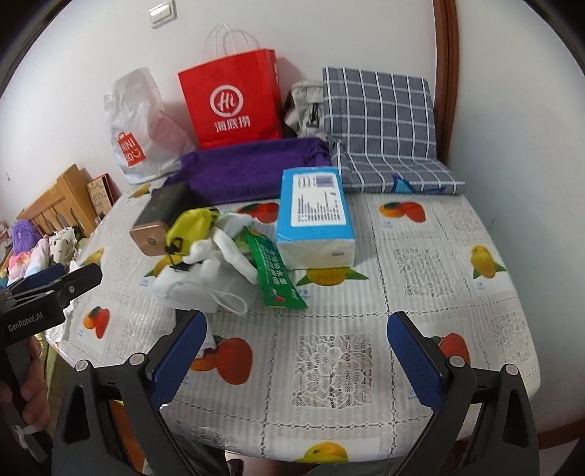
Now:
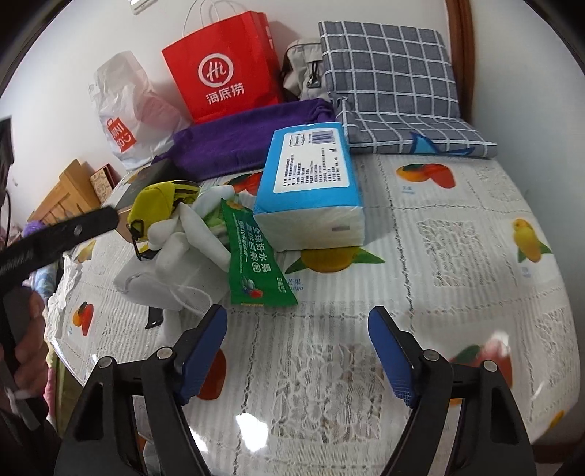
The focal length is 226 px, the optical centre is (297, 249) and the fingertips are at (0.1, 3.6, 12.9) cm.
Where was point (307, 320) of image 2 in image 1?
[314, 319]
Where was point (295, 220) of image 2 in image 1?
[306, 247]
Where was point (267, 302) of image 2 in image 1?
[288, 306]
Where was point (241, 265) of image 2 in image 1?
[267, 279]
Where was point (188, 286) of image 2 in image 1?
[227, 293]
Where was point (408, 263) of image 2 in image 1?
[386, 279]
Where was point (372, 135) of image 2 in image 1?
[361, 177]
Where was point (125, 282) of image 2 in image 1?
[166, 288]
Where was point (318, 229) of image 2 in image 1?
[321, 254]
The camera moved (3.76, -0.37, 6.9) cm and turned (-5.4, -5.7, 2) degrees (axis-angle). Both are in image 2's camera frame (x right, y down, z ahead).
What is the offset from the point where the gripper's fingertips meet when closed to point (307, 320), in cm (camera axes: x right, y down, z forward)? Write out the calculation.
Match in image 1: (314, 319)
Lens distortion: small
Without the rotation = (314, 319) rotated by (5.4, 5.7, -2) degrees = (338, 296)
Disparity in x = 338 − 307 = 31 px
Pixels from centre = 338 − 297 = 41 px
Depth = (focal length × move right − pixels from centre × move ahead) / disparity = (226 × 3.76 − 41 × 6.9) / 31 = (849.76 − 282.9) / 31 = 566.86 / 31 = 18.3 cm
Right of the camera ≈ 0.9 cm
Down from the camera ≈ 6.0 cm
Offset = (right, down, depth) − fingertips = (0.9, 6.0, 18.3) − (0.1, 3.6, 12.9) = (0.8, 2.4, 5.4) cm
Between the fingers? no
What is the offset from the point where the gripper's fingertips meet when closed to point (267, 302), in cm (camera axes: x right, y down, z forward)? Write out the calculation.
Match in image 1: (288, 306)
Lens distortion: small
Without the rotation = (288, 306) rotated by (5.4, 5.7, -2) degrees = (312, 284)
Disparity in x = 312 − 267 = 45 px
Pixels from centre = 312 − 297 = 15 px
Depth = (focal length × move right − pixels from centre × move ahead) / disparity = (226 × 3.76 − 15 × 6.9) / 45 = (849.76 − 103.5) / 45 = 746.26 / 45 = 16.6 cm
Right of the camera = (x − centre x) × depth / focal length = (267 − 297) × 16.6 / 226 = -2.2 cm
Down from the camera = (y − centre y) × depth / focal length = (302 − 249) × 16.6 / 226 = 3.9 cm
Offset = (right, down, depth) − fingertips = (-2.2, 3.9, 16.6) − (0.1, 3.6, 12.9) = (-2.3, 0.3, 3.7) cm
Between the fingers? no
